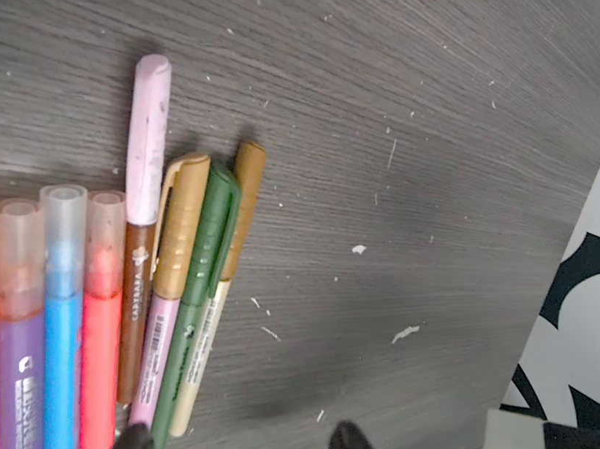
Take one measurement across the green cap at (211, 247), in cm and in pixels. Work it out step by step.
Physical size ≈ 5.7 cm
Opposite edges: (200, 302), (229, 170)
Apparent size = √((229 − 200)² + (302 − 170)²) = 135 px
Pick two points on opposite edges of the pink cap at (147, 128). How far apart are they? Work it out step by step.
Physical size ≈ 5.9 cm
Opposite edges: (140, 225), (154, 54)
Apparent size = √((154 − 140)² + (225 − 54)²) = 172 px
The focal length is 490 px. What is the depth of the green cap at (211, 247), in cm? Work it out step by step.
Depth = focal length × physical size / apparent size = 490 × 5.7 / 135 = 20.7 cm
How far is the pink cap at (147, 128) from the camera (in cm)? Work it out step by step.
Depth = focal length × physical size / apparent size = 490 × 5.9 / 172 = 16.8 cm
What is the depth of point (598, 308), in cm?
57.1
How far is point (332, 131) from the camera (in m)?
0.252
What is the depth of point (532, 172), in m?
0.424
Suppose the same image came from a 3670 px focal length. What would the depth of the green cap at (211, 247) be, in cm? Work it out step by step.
Depth = focal length × physical size / apparent size = 3670 × 5.7 / 135 = 155.0 cm
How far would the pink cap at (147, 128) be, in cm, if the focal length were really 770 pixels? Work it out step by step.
Depth = focal length × physical size / apparent size = 770 × 5.9 / 172 = 26.4 cm
